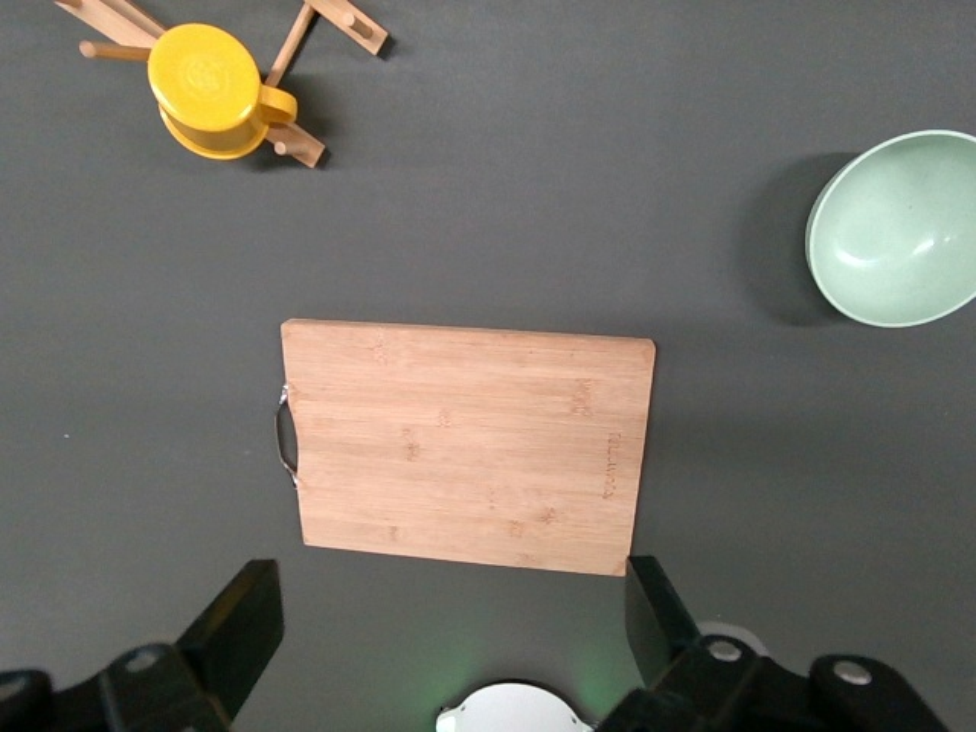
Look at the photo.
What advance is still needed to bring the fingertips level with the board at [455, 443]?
38.1 cm.
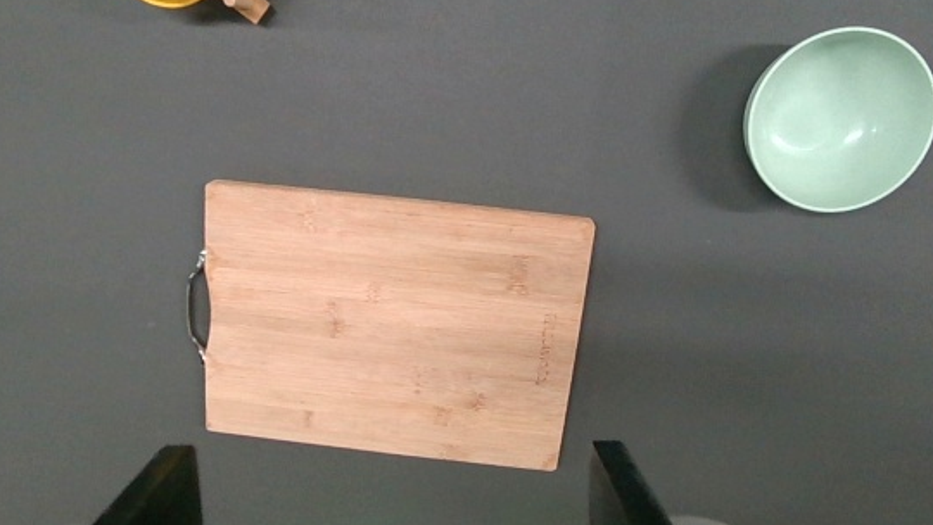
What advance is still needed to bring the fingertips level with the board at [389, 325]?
41.9 cm.
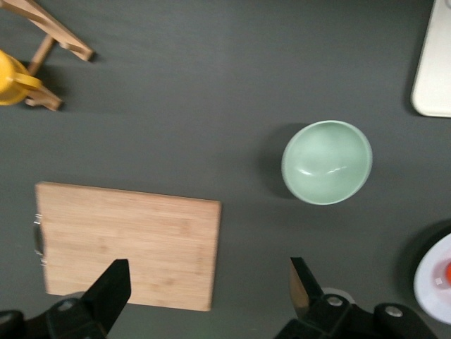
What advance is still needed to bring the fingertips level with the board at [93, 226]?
33.6 cm.
